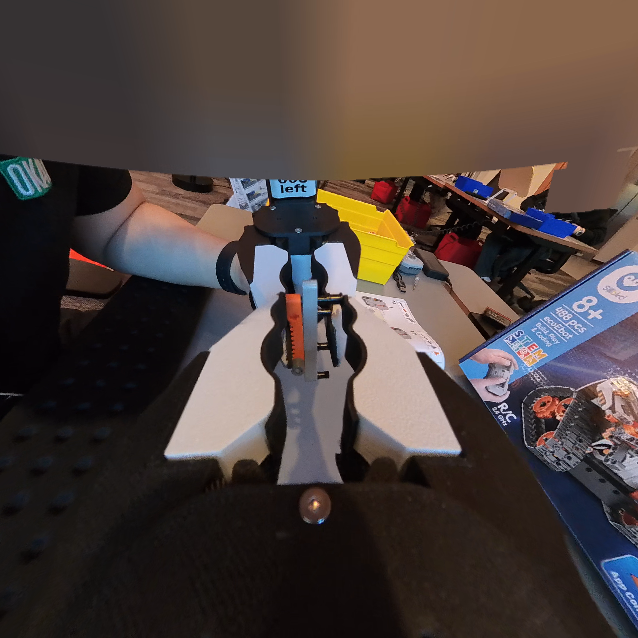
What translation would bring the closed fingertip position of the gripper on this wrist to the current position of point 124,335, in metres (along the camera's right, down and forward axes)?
(-0.198, 0.030, 0.122)

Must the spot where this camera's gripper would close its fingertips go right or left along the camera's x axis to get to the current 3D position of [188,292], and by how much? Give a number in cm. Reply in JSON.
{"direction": "left", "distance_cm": 17.0}

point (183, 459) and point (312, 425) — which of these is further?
point (312, 425)

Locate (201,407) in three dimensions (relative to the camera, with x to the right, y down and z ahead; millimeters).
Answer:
(-32, 24, 74)

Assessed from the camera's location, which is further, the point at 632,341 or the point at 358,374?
the point at 632,341

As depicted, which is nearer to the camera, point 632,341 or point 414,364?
point 414,364

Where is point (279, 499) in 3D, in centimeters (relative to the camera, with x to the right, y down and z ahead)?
(-0.8, 3.4, 5.1)

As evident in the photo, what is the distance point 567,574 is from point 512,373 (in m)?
0.35

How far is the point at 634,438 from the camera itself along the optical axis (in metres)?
0.24

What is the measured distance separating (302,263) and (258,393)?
16.9 centimetres

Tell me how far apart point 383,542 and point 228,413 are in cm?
4.6

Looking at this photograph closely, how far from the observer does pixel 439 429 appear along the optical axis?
0.07 metres

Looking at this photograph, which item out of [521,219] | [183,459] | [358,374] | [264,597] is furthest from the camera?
[521,219]

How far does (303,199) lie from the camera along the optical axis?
0.24m

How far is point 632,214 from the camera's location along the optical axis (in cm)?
492.5

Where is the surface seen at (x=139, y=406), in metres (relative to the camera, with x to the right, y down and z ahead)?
(-0.151, 0.074, 0.225)

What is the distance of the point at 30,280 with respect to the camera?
20.3cm

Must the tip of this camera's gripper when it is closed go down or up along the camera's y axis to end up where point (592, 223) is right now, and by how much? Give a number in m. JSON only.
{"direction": "up", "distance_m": 0.806}

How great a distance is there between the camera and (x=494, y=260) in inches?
97.35

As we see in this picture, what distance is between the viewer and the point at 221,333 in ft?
1.12

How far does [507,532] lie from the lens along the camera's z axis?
1.96 inches

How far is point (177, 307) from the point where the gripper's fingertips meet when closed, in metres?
0.24

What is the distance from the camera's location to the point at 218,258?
31.9 centimetres

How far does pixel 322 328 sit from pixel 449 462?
0.34 m

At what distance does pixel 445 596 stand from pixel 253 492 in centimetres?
3.5

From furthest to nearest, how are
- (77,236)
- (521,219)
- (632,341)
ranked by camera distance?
(521,219)
(77,236)
(632,341)

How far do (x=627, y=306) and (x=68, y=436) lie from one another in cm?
51.9
